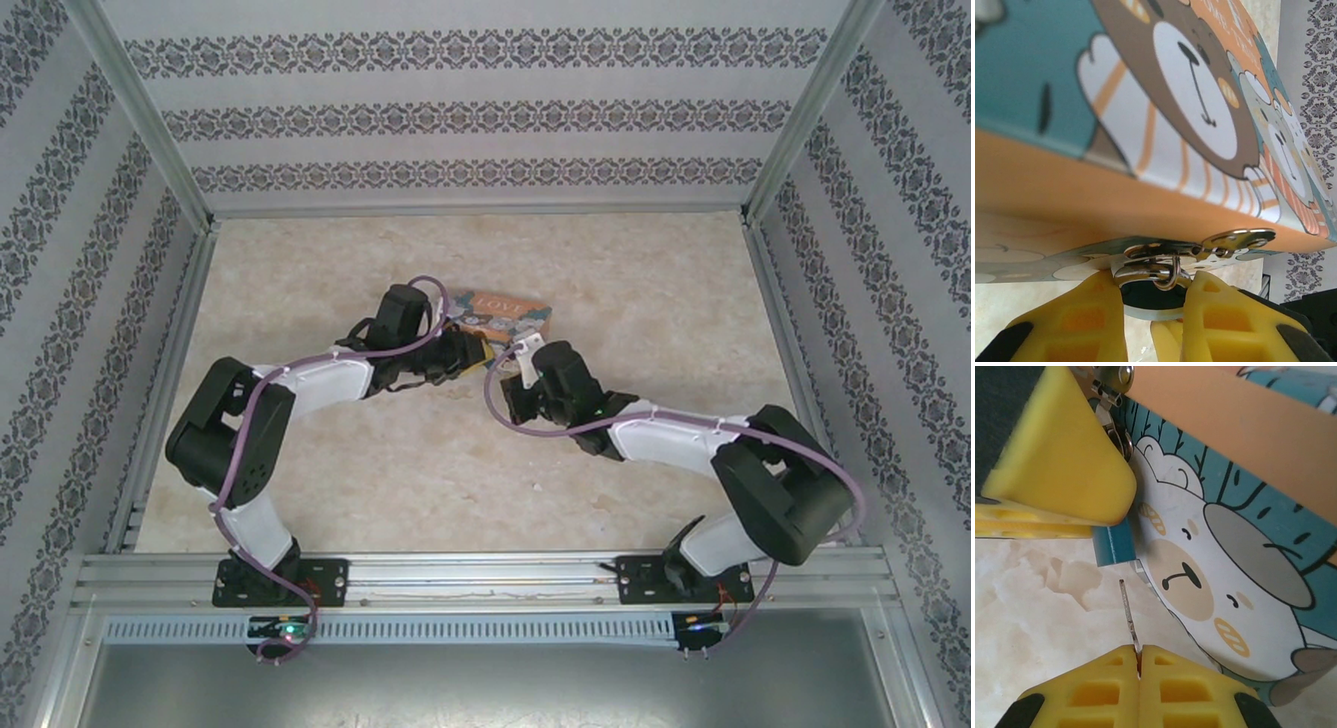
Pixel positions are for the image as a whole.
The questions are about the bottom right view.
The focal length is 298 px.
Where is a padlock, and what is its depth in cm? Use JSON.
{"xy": [1112, 544], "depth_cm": 9.1}
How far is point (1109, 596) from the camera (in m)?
0.183
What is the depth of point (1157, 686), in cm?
6.8
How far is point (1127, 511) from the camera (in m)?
0.090
